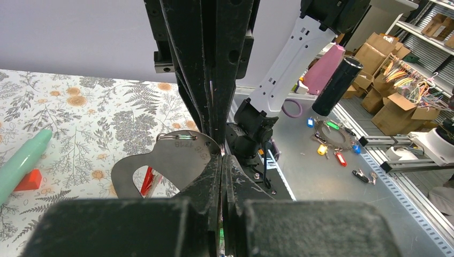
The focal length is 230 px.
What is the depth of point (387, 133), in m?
2.665
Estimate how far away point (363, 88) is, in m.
3.238
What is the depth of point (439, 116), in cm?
270.9
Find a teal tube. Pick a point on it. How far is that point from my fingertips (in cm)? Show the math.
Where the fingertips would meet: pixel (224, 160), depth ~ 14.9 cm
Teal tube: pixel (19, 165), depth ~ 38.0 cm
Ahead = object depth - fingertip depth = 38.0 - 14.9 = 23.1 cm
Right of the fingertips ~ -34.6 cm
Down from the fingertips ~ 3.9 cm
Straight-line distance = sqrt(ahead**2 + right**2 + down**2) = sqrt(23.1**2 + (-34.6)**2 + 3.9**2) = 41.8 cm
